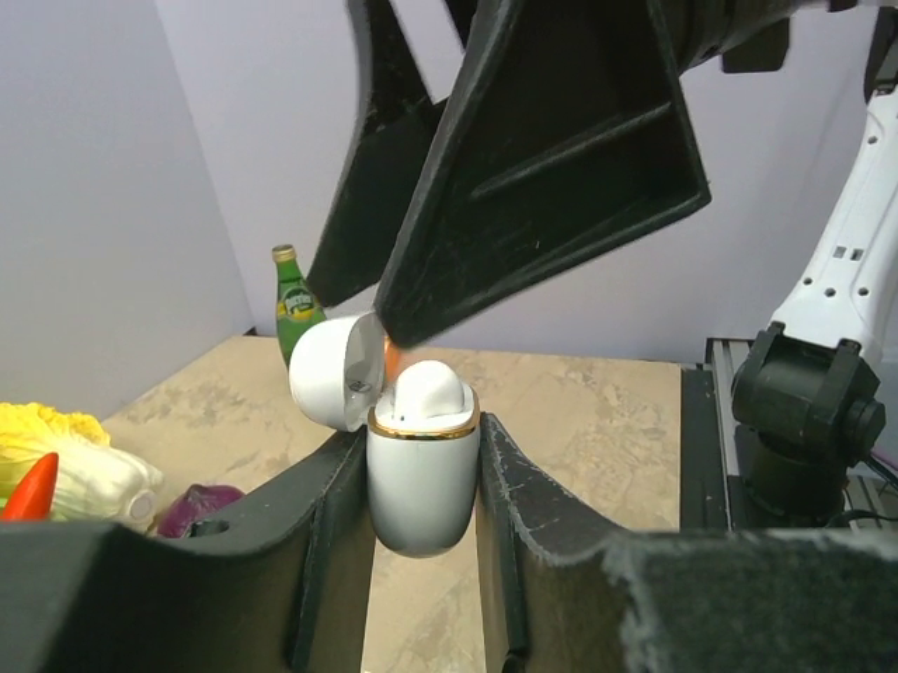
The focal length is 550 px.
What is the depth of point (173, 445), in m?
0.637
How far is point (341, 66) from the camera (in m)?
0.704
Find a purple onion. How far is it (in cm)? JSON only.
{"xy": [201, 501], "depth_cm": 45.2}
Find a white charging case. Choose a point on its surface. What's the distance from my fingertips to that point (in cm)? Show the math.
Where the fingertips would meet: pixel (427, 431), depth ≈ 14.8 cm
White charging case: pixel (423, 421), depth ≈ 10.4 cm
Forward = object depth − fingertip depth = 10.4 − 14.8 = -4.4 cm
Right of the fingertips ≈ 0.2 cm
Down from the fingertips ≈ -0.9 cm
Total distance = √(forward² + right² + down²) = √((-4.4)² + 0.2² + (-0.9)²) = 4.5 cm
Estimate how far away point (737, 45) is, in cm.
19.4
